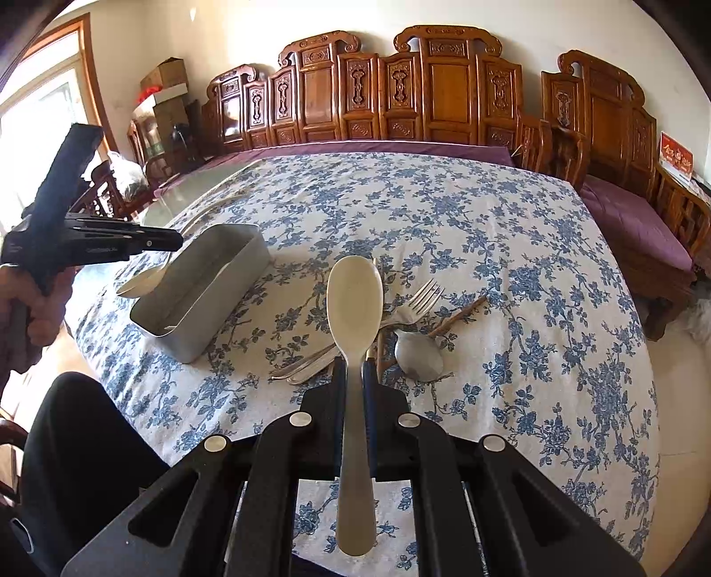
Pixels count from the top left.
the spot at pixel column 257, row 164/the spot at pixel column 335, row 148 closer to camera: spot at pixel column 257, row 164
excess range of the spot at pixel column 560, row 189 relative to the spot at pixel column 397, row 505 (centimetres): 31.5
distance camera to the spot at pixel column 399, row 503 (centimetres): 16.2
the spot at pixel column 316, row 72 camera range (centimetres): 111.5
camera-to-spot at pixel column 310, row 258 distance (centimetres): 38.0
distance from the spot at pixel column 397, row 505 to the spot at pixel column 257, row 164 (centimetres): 94.7
